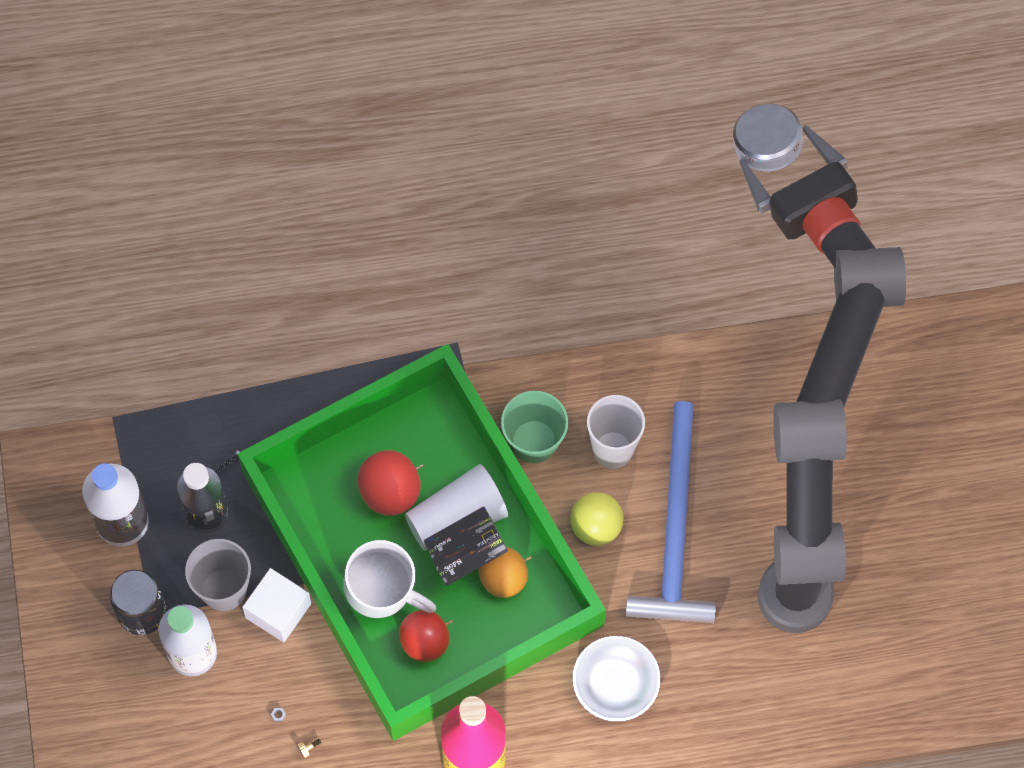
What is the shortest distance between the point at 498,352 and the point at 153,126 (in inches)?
26.11

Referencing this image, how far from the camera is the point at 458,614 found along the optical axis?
12.532 ft

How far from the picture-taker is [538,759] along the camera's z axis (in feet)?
12.34

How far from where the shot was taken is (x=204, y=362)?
15.366ft

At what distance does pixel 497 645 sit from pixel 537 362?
1.248 feet

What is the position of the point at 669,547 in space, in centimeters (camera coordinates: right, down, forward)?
(19.7, 20.5, 383.0)

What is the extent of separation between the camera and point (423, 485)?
387.7cm

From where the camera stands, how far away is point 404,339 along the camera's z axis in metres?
4.70

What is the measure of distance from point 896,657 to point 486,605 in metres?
0.52

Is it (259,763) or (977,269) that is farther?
(977,269)

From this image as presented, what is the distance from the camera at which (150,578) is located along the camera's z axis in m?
3.74

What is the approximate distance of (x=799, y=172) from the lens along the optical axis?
4.80 meters

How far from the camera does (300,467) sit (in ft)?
12.74

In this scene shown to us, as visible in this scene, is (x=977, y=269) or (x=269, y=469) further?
(x=977, y=269)

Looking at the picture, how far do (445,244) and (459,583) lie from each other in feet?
3.38

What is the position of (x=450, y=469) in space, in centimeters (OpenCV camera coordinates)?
(-7.8, 10.9, 388.5)

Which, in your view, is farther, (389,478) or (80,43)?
(80,43)
